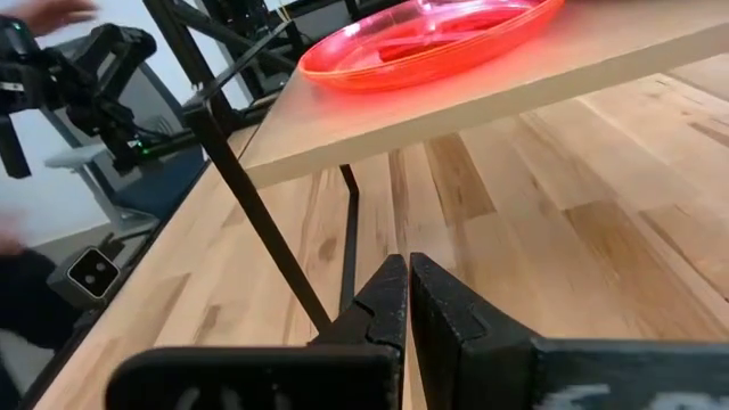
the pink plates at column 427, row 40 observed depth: 24.1 centimetres
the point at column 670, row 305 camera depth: 20.4 centimetres
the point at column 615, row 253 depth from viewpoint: 24.2 centimetres
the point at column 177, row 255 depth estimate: 42.7 centimetres
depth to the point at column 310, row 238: 37.0 centimetres
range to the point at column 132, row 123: 78.4 centimetres
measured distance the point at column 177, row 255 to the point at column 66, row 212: 227.4 centimetres
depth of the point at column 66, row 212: 210.8 centimetres
